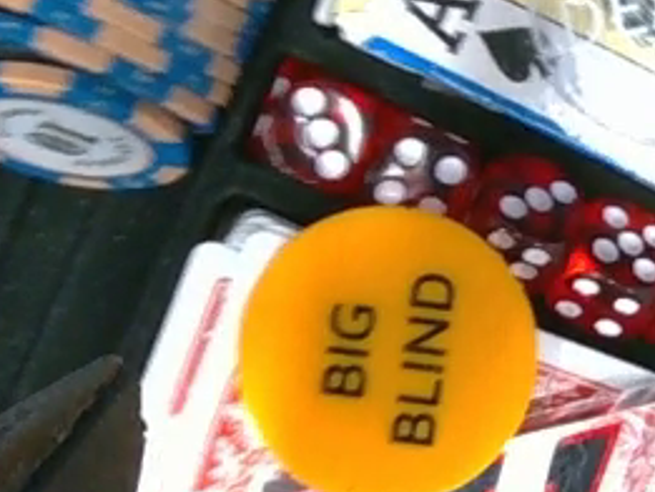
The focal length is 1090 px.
What depth would a depth sensor at the camera report for the point at [224, 199]?
a. 9.8cm
b. 5.3cm
c. 18.1cm
c
So how far is the point at [26, 239] from the point at [264, 395]?
a. 47.7cm
b. 22.9cm
c. 11.0cm
d. 5.3cm
d
How far does the camera sit from the point at [470, 387]?
a. 31.2cm
b. 55.9cm
c. 9.8cm
d. 17.5cm
d
What's the range from the camera to the point at [490, 430]?
a. 12.5cm
b. 17.5cm
b
Estimate the distance between the camera and the point at [282, 81].
a. 17.5cm
b. 11.0cm
c. 6.9cm
d. 4.4cm
a
